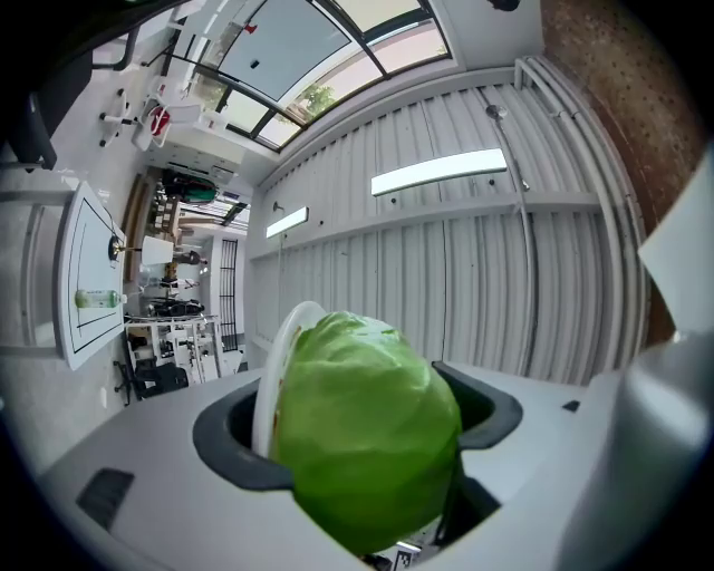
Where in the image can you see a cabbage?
(363, 429)
